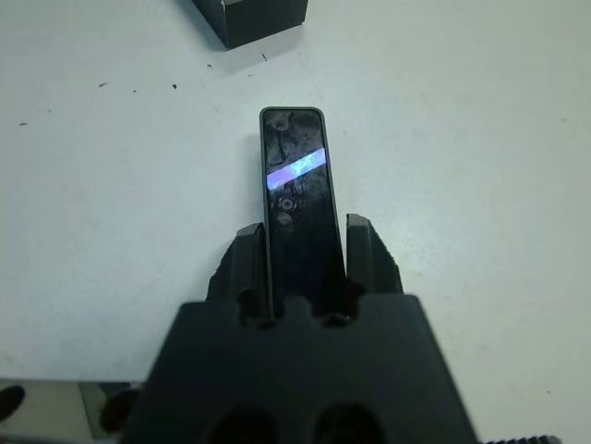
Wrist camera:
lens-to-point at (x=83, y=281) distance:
11 cm
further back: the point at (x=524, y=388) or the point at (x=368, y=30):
the point at (x=368, y=30)
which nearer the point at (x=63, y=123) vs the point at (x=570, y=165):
the point at (x=63, y=123)
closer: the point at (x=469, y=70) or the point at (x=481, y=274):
the point at (x=481, y=274)
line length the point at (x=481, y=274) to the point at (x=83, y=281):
18 cm
